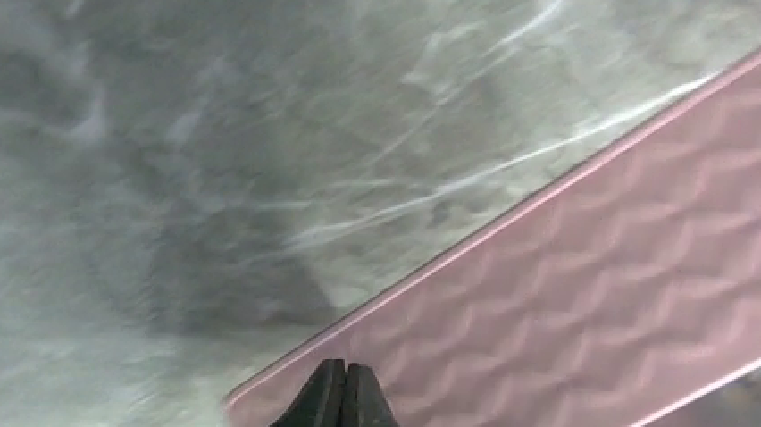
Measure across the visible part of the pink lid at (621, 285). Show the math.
Actual span ~ 4.9 cm
Edge pixels: (556, 182), (693, 398)
Span in the image = sqrt((693 - 556)**2 + (398 - 182)**2) = 256 px
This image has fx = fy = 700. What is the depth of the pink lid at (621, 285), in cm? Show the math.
Depth = focal length * actual span / span in the image = 700 * 4.9 / 256 = 13.4 cm
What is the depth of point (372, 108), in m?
0.104
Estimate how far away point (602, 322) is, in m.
0.134
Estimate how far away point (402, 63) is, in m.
0.098
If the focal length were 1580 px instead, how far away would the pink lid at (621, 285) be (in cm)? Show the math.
Depth = focal length * actual span / span in the image = 1580 * 4.9 / 256 = 30.2 cm
